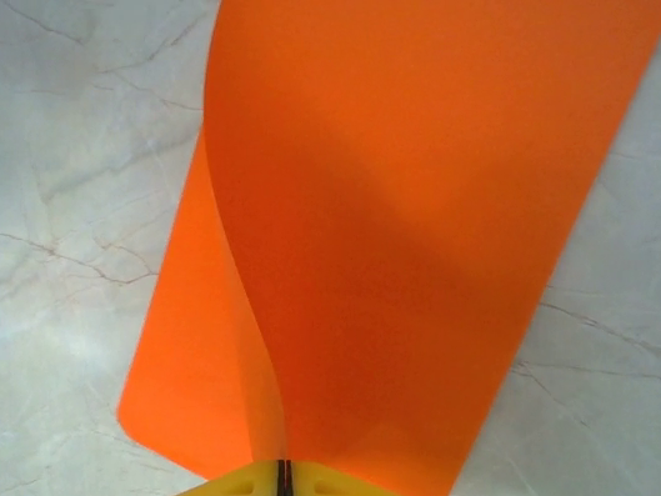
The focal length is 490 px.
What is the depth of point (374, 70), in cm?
12.1
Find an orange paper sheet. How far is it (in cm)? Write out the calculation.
Position in the image: (399, 155)
Edge pixels: (188, 175), (553, 267)
Apparent span = √((553 - 188)² + (267 - 175)²) = 376 px
True span ≈ 9.8 cm
Depth = focal length · true span / apparent span = 490 · 9.8 / 376 = 12.8 cm
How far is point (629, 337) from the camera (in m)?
0.10
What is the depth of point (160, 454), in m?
0.15
